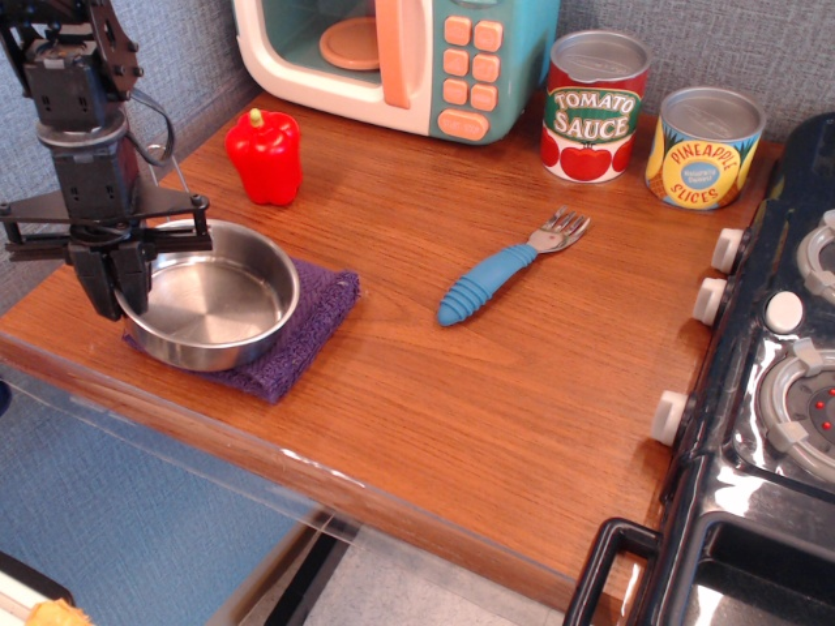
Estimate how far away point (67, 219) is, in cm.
38.8
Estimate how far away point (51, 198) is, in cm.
39.9
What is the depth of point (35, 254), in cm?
40.4
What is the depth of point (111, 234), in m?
0.409
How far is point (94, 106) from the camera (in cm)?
35.2
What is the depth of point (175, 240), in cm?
41.1
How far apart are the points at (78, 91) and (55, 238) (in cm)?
8.9
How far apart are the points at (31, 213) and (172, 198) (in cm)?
6.7
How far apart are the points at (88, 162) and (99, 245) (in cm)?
5.2
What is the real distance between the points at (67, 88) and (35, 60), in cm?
1.6
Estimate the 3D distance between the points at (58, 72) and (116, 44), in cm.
2.9
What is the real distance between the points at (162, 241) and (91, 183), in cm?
4.8
